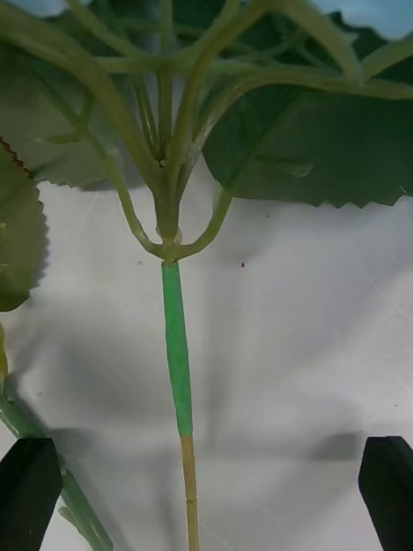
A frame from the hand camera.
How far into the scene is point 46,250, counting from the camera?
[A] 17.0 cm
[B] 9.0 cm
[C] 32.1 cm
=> B
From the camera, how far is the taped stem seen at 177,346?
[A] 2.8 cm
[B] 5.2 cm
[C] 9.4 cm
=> C
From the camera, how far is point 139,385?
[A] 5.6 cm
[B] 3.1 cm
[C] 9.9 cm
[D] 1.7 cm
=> C
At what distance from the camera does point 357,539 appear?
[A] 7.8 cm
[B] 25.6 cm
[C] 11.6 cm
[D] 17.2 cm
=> C
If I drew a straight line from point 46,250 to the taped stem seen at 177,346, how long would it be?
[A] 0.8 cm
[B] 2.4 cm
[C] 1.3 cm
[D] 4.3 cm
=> D
